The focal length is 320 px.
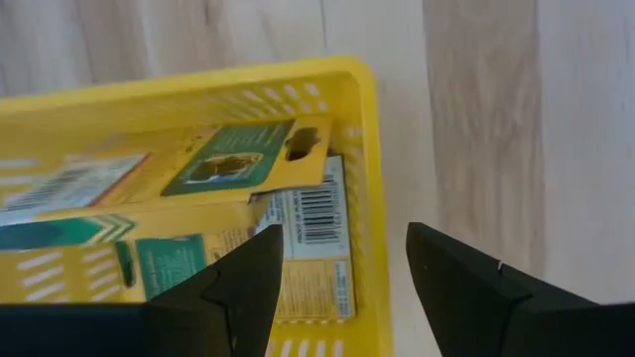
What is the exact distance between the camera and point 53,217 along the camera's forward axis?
0.097 meters

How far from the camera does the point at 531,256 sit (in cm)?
14.9

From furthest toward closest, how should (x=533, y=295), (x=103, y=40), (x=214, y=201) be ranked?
(x=103, y=40), (x=214, y=201), (x=533, y=295)

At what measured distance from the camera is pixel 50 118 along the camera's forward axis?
0.376 feet

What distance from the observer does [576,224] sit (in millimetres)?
144

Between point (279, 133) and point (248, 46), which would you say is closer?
point (279, 133)

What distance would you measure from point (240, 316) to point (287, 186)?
3.6cm

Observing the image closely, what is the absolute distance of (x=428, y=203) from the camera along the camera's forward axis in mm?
152

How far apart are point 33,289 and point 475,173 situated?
201 mm

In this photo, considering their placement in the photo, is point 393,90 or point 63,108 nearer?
point 63,108

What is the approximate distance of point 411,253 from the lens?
10.3cm

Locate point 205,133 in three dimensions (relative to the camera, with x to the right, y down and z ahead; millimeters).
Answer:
(-46, -20, 131)

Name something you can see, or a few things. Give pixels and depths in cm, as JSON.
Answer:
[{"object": "crayon boxes", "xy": [198, 223], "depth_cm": 8.9}]

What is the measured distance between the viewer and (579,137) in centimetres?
13.9

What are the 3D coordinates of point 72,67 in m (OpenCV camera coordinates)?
(-0.129, -0.059, 0.166)

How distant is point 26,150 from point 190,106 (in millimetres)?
75

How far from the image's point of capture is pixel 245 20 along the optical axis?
0.151 m

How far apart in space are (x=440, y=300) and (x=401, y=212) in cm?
7.3
